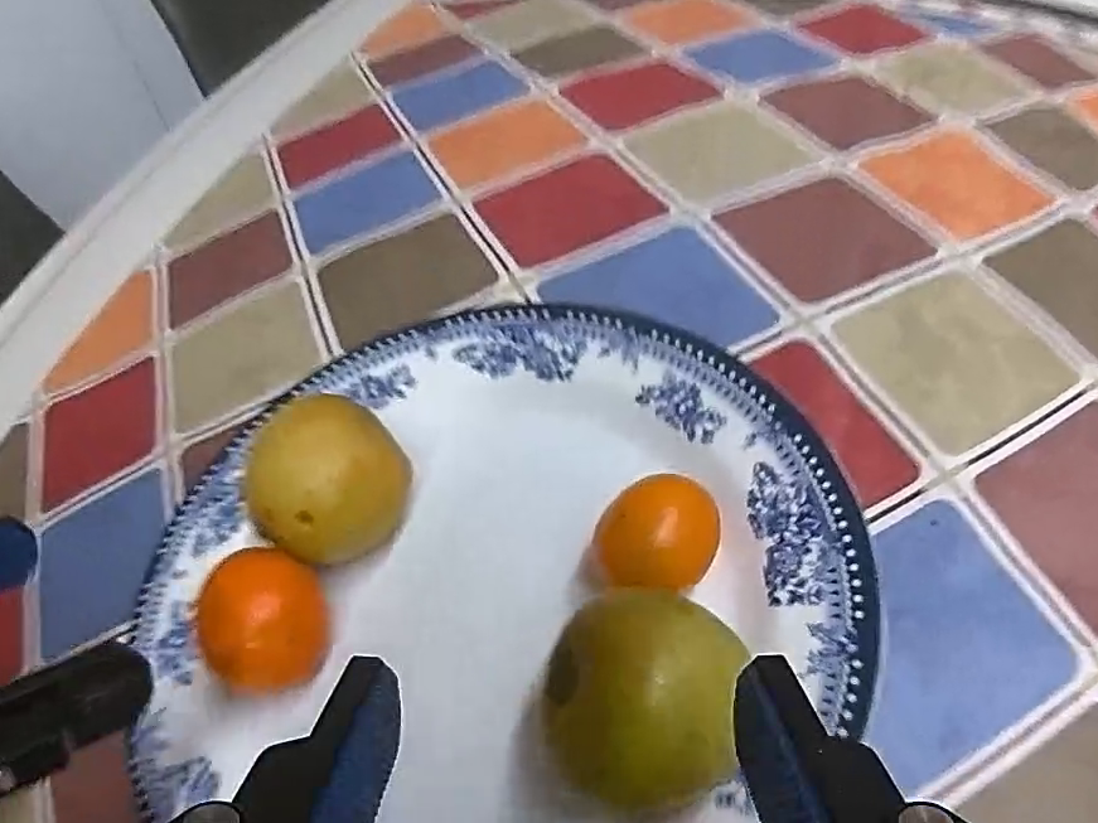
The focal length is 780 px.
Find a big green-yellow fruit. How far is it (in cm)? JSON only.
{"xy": [642, 668], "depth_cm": 14.7}
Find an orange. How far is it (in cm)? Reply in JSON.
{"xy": [264, 618], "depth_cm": 18.5}
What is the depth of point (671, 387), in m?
0.234
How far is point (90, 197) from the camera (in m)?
0.870
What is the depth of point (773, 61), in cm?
37.0
